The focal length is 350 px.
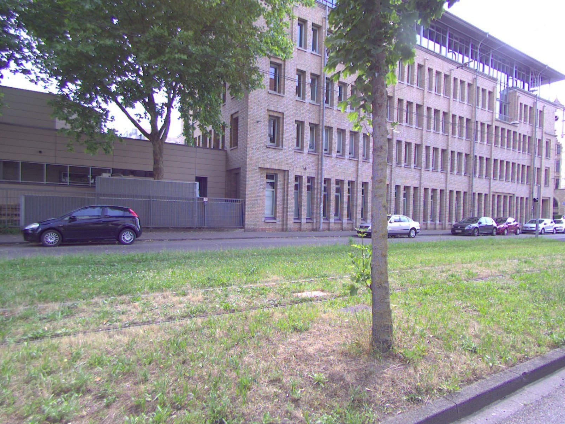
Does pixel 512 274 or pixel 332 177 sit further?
pixel 332 177

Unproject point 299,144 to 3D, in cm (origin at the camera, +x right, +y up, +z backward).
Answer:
(114, 440, -2373)

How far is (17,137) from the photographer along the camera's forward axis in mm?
17465

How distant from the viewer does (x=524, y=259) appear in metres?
11.0

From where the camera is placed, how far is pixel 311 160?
2398 cm

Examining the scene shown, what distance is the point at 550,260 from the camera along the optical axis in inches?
440

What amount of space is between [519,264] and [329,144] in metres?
16.6

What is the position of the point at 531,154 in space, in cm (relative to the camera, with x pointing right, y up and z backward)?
(2939, 647, -4194)

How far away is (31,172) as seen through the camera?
2143 cm

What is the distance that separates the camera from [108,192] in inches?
676

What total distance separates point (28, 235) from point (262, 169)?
43.2 feet

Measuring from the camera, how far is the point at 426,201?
1227 inches

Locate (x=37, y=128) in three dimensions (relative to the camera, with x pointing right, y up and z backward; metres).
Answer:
(-12.87, 4.19, -17.92)

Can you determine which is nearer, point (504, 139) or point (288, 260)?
point (288, 260)

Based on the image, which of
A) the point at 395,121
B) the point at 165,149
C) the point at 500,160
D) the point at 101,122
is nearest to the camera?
the point at 395,121

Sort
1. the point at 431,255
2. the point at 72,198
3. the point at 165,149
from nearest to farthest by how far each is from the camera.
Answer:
the point at 431,255 < the point at 72,198 < the point at 165,149

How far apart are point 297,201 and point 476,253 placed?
13.2 meters

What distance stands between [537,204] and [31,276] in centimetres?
5087

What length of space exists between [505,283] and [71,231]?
13.3 metres

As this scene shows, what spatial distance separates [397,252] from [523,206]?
3884 cm

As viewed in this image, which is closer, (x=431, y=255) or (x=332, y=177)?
(x=431, y=255)

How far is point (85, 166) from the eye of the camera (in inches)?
908

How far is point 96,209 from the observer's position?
43.2ft
